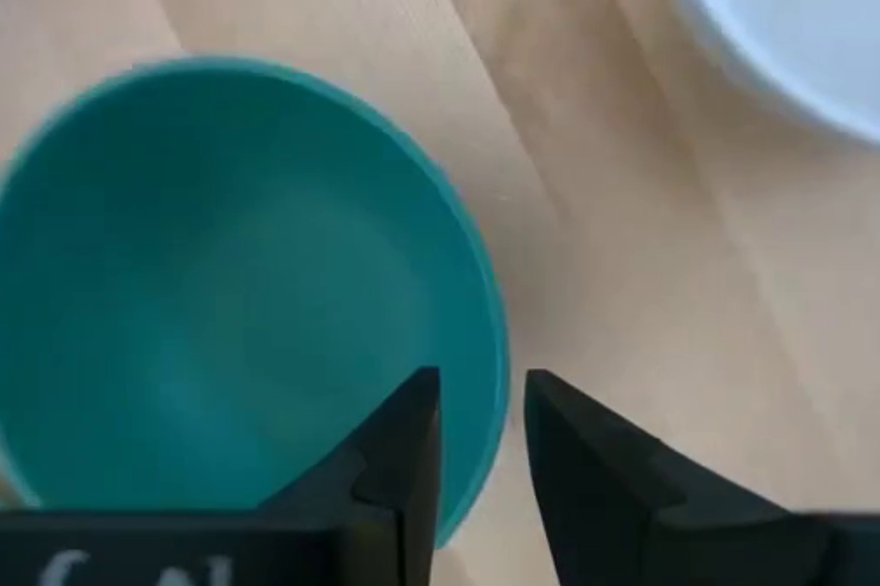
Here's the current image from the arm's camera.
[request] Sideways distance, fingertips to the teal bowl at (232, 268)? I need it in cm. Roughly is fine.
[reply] Left by 8cm.
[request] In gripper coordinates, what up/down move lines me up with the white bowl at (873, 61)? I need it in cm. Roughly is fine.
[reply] Up by 7cm.
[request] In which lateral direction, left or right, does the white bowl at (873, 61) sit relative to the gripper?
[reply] Right.
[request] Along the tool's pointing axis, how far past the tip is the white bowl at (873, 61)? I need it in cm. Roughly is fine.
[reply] 9cm.
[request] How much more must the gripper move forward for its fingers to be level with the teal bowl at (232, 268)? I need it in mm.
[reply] 91mm.
